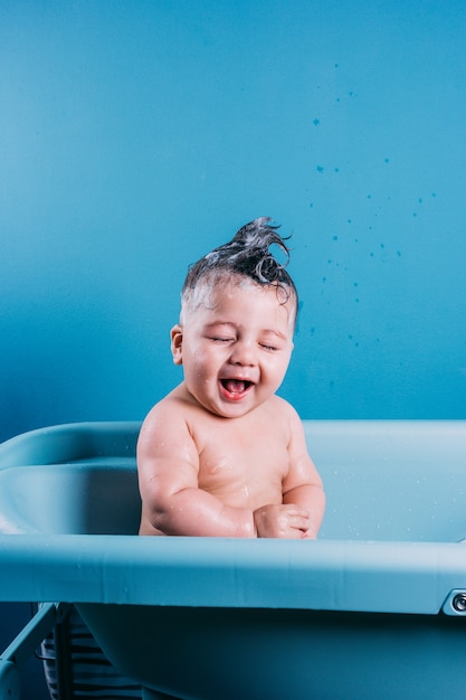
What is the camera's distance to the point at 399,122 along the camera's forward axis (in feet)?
4.70

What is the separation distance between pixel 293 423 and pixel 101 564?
540 millimetres

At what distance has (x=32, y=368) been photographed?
1.48 meters

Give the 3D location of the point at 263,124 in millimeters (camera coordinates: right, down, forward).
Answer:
(55, -410, 1448)

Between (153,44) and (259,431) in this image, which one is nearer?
(259,431)

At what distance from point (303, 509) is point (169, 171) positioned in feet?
2.40

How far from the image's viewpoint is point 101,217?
147 cm

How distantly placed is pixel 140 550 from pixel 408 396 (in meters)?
0.87

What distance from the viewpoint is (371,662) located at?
764 millimetres

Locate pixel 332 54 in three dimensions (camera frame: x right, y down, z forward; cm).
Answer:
(18, -53, 143)

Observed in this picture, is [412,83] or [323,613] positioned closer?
[323,613]

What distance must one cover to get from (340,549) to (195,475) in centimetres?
39

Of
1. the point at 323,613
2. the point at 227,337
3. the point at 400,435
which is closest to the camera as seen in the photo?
the point at 323,613

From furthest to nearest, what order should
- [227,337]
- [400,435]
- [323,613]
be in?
[400,435] → [227,337] → [323,613]

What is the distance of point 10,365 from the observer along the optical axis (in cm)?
148

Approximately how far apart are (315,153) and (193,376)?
587 mm

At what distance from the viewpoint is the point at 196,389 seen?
3.49 feet

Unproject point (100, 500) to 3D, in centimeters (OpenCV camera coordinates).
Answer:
(-20, 23, 121)

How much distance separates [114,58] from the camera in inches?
57.2

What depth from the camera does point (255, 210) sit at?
4.76 ft

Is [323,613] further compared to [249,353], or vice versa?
[249,353]

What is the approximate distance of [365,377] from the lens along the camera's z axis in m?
1.46
